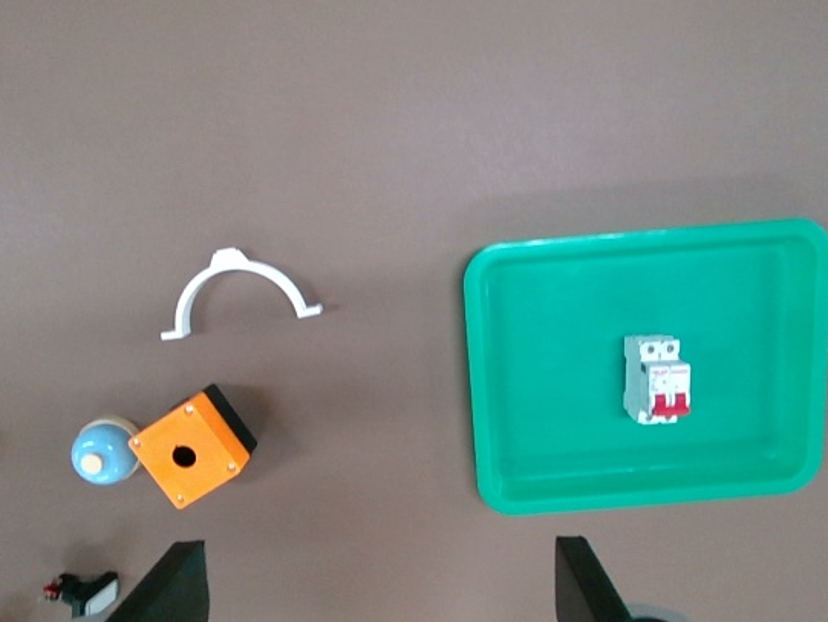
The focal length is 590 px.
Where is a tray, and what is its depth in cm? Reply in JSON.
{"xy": [741, 291], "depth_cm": 55.7}
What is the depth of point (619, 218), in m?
0.544
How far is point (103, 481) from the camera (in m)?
0.563
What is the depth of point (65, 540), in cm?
61.2
